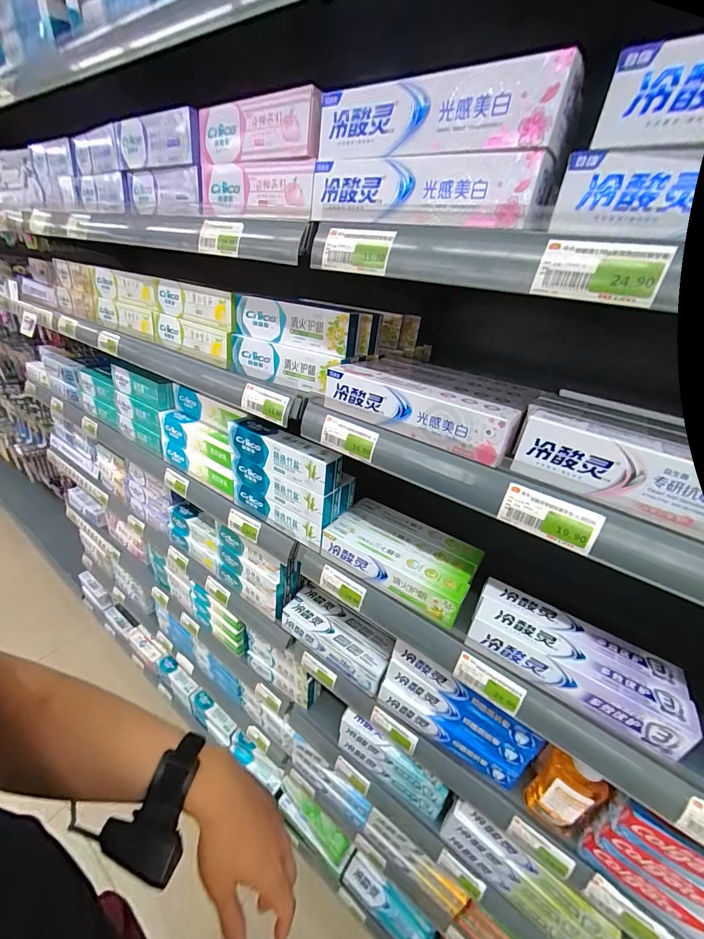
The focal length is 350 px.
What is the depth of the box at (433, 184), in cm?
33.7
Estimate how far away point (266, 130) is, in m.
0.396
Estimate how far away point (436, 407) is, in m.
0.397
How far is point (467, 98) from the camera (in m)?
0.287
